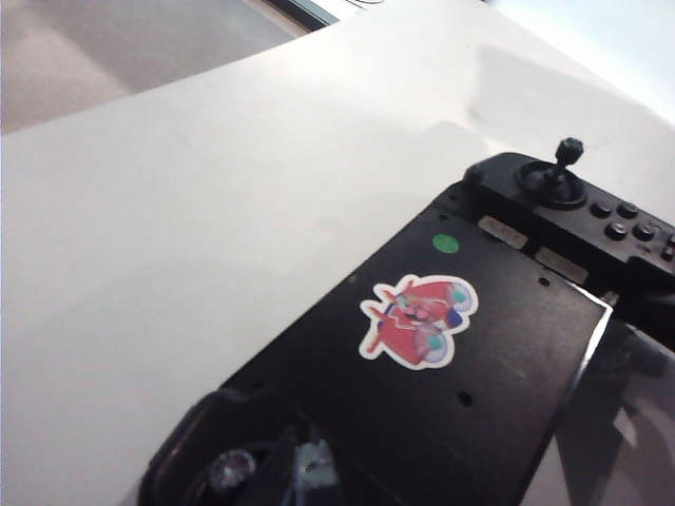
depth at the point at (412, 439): 133 millimetres
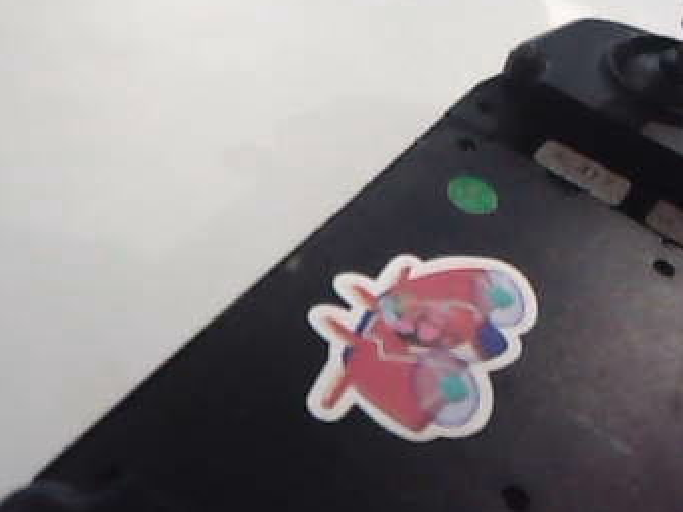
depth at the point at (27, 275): 174 millimetres
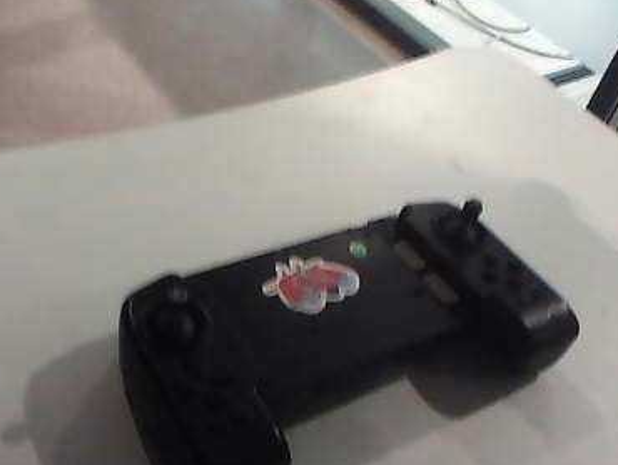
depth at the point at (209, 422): 299 millimetres
